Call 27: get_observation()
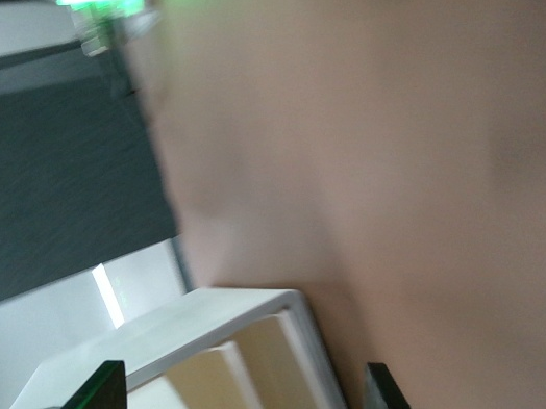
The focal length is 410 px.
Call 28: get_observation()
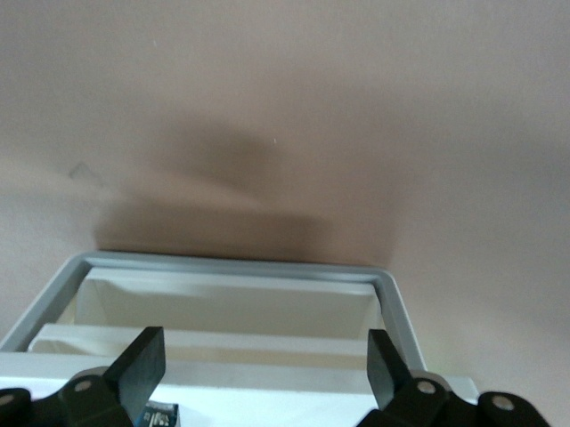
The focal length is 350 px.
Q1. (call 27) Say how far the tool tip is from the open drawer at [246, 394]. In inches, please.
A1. 8.7 inches

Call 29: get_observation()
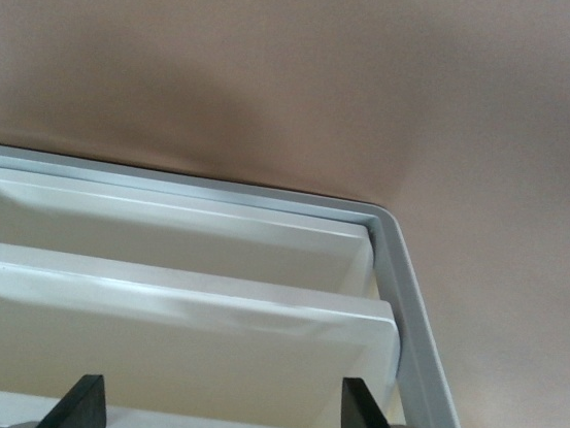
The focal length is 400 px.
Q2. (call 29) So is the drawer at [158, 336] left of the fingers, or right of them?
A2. left

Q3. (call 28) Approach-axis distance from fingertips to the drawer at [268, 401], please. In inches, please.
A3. 0.7 inches

